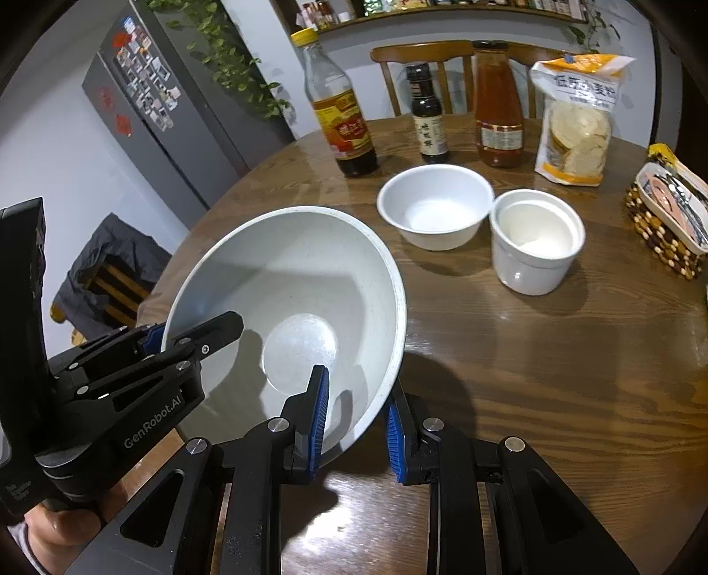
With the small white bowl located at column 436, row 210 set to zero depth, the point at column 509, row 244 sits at -118 mm.
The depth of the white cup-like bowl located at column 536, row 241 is 222 mm.
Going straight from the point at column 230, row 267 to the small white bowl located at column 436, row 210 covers 231 mm.
